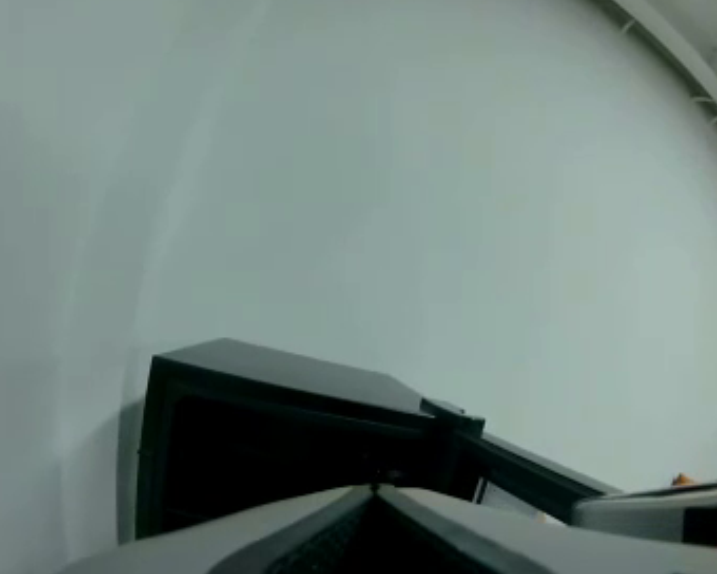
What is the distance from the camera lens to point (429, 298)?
2.414 feet

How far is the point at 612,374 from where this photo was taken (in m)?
0.832

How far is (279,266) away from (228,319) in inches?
6.13

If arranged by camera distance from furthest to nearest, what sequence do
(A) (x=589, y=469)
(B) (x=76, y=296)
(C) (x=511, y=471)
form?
(A) (x=589, y=469) > (B) (x=76, y=296) > (C) (x=511, y=471)

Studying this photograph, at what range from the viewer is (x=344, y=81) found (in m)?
0.746

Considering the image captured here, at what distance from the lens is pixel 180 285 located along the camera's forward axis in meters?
0.631

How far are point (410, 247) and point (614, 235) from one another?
0.729m

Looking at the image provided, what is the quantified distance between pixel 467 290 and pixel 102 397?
0.853 metres

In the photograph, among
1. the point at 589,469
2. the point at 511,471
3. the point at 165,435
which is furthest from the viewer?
the point at 589,469

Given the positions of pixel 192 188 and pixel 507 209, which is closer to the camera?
pixel 192 188

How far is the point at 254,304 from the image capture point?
0.661 meters

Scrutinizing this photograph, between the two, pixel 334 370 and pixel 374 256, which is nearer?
pixel 334 370

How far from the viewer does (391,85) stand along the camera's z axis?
769 millimetres

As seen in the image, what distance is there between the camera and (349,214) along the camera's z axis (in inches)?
28.23

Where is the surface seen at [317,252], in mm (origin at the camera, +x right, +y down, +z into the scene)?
(-89, -77, 697)

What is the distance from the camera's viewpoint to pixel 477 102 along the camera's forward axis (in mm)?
815

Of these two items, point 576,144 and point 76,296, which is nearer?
point 76,296

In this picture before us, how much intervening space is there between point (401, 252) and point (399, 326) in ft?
0.558

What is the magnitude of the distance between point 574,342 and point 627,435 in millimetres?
466

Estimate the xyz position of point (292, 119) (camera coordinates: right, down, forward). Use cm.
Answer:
(-15.4, -39.4, 71.0)

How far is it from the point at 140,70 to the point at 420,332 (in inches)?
34.50

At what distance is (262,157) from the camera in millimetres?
690

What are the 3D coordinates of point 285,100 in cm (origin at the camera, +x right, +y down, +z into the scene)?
(-17.1, -44.6, 71.1)
